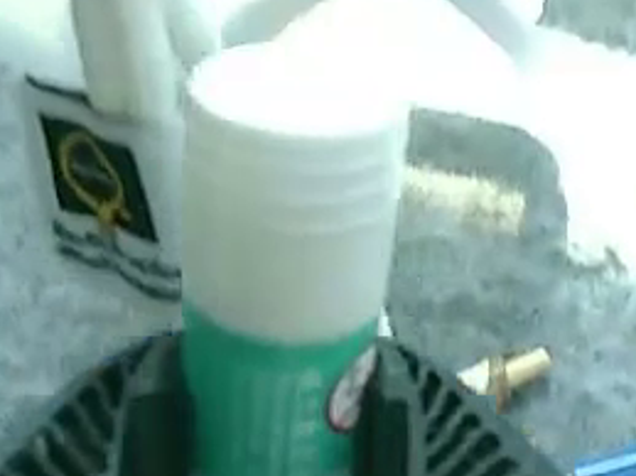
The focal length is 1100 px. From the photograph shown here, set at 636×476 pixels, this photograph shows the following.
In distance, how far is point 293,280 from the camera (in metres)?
0.108

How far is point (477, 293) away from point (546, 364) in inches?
1.08

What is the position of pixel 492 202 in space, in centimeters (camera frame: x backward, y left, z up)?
(-30.3, -4.8, 1.0)

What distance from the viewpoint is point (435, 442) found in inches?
4.24

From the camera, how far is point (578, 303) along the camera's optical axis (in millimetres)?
285

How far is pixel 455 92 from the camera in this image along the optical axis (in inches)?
12.67

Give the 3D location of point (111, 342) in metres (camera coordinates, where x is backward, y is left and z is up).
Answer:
(-0.301, 0.055, -0.028)

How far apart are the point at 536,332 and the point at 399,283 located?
0.125 ft

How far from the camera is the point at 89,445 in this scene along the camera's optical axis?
10.6cm

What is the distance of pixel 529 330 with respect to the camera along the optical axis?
0.284 meters

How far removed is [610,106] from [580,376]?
81 mm

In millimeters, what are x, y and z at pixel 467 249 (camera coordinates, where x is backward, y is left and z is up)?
(-297, -40, -3)

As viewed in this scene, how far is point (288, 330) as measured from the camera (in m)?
0.111

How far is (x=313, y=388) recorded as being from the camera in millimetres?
114

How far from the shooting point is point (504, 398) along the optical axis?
0.271m
